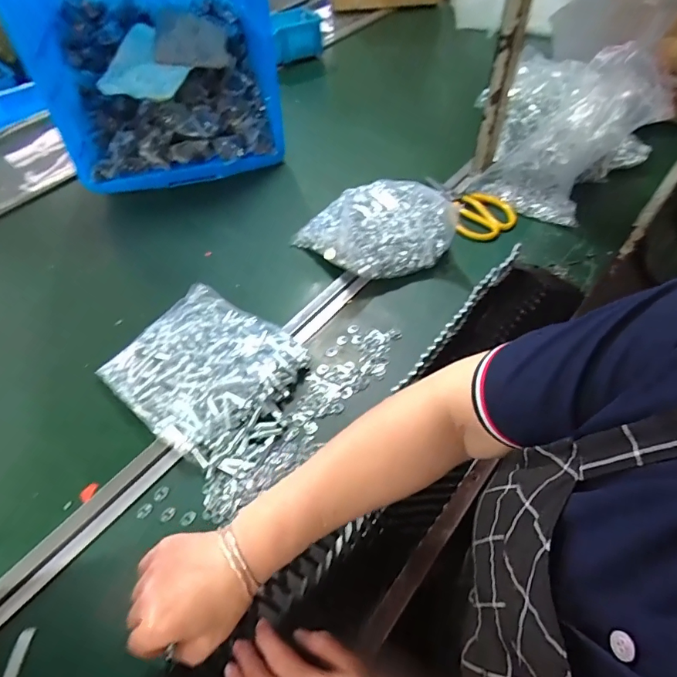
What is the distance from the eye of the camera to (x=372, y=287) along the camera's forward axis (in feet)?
2.217

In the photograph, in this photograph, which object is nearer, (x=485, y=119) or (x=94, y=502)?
(x=94, y=502)

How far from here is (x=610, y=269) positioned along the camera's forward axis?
0.682 meters

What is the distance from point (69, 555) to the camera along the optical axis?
1.519 ft

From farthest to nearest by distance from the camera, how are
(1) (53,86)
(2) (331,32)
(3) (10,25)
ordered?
(2) (331,32), (1) (53,86), (3) (10,25)

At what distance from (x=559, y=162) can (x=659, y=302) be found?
57.4cm

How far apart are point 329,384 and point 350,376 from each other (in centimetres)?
3.0

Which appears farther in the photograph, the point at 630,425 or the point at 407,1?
the point at 407,1

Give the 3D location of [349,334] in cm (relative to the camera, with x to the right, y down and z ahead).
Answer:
(1.5, -0.5, 62.4)

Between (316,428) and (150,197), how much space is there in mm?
611

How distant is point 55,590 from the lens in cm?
44.5

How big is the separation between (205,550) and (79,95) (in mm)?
816

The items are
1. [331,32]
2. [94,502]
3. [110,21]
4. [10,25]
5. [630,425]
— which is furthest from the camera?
[331,32]

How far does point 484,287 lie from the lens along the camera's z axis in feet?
1.966

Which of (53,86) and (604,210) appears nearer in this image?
(53,86)

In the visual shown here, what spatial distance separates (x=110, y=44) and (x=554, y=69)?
0.803m

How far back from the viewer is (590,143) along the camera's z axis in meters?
0.669

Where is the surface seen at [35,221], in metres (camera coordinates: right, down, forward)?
(-0.604, -0.232, 0.892)

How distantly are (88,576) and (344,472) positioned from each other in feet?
1.002

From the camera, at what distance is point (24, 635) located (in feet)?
1.398

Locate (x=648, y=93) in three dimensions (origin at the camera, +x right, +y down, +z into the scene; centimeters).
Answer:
(44.3, -35.0, 64.1)

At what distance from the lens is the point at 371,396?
56.6 cm

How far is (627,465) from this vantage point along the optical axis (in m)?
0.233
